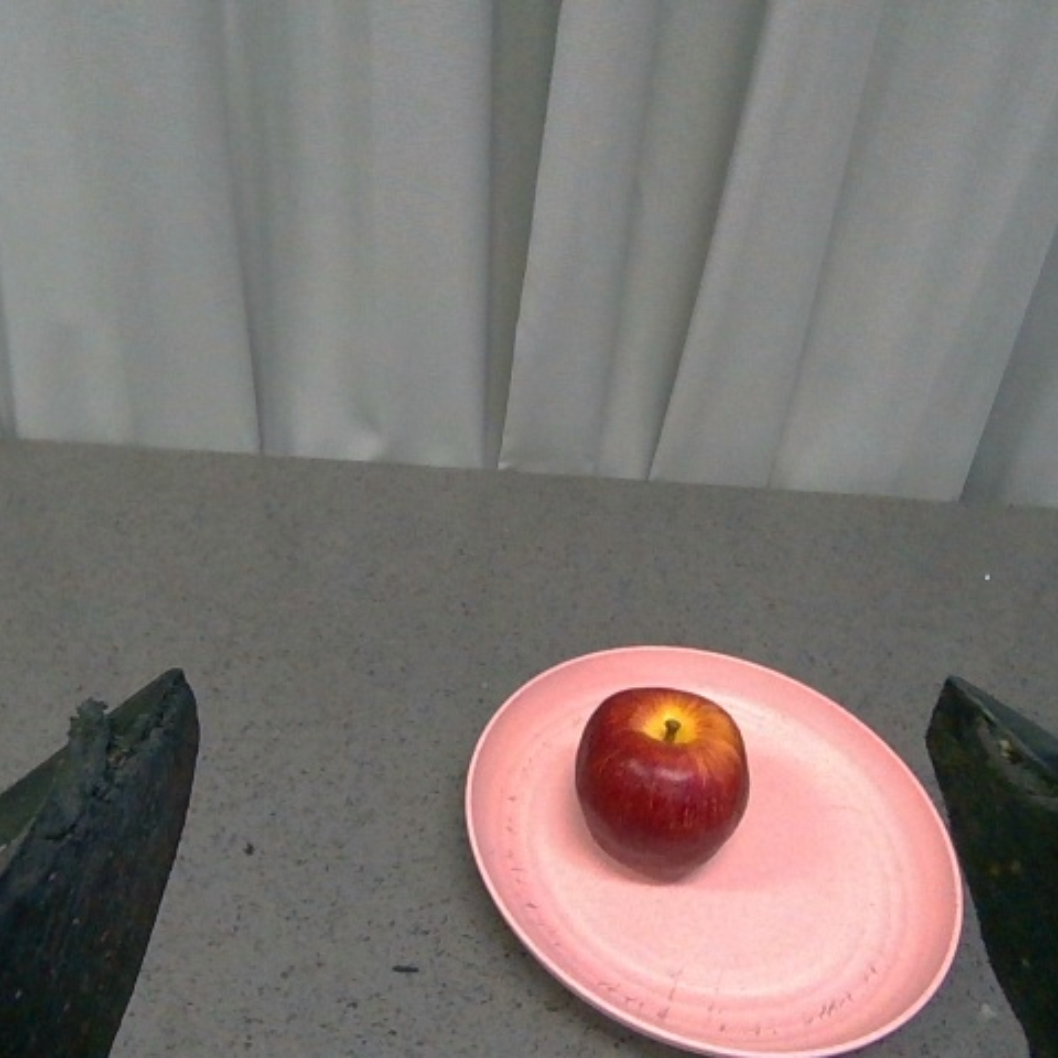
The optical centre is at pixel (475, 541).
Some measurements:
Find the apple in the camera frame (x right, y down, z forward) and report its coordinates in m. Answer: (0.079, 0.095, 0.374)
